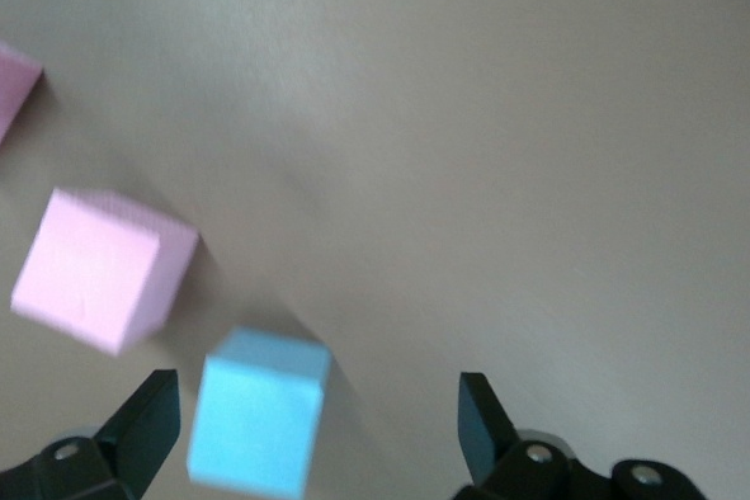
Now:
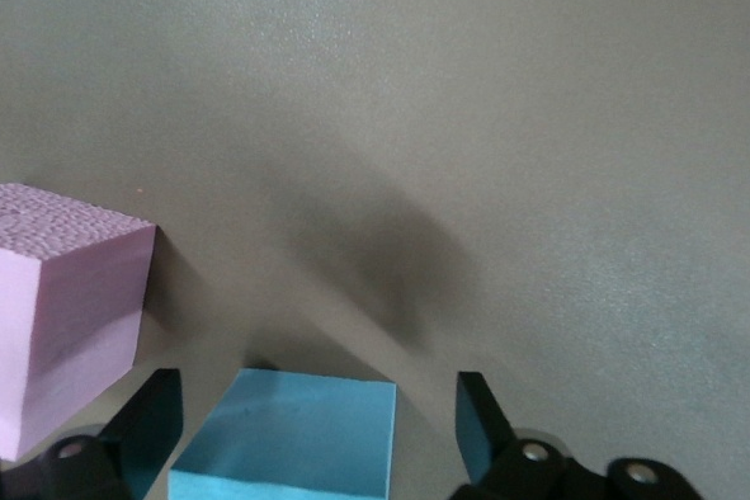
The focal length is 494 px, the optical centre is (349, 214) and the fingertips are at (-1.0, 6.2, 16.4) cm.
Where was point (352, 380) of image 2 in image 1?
[300, 340]
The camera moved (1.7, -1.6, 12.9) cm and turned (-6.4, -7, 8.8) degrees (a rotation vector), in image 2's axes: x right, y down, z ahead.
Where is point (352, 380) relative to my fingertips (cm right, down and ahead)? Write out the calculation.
In image 1: (300, 340)
Lens distortion: small
With the camera's turn undone = (300, 340) rotated by (6.4, 7, -8.8) degrees = (376, 284)
Disparity in y = 284 - 380 = -96 px
Pixels from centre = 284 - 214 = 70 px
Depth = (focal length * move down - pixels from centre * move ahead) / disparity = (494 * (-1.6) - 70 * 12.9) / (-96) = (-790.4 - 903) / (-96) = -1693.4 / (-96) = 17.6 cm
Right of the camera = (x - centre x) * depth / focal length = (352 - 349) * 17.6 / 494 = 0.1 cm
Down from the camera = (y - centre y) * depth / focal length = (380 - 214) * 17.6 / 494 = 5.9 cm
From the fingertips = (right, down, depth) - fingertips = (0.1, 5.9, 17.6) - (-1.0, 6.2, 16.4) = (1.1, -0.3, 1.2) cm
Would closing now pinch that exact spot? maybe
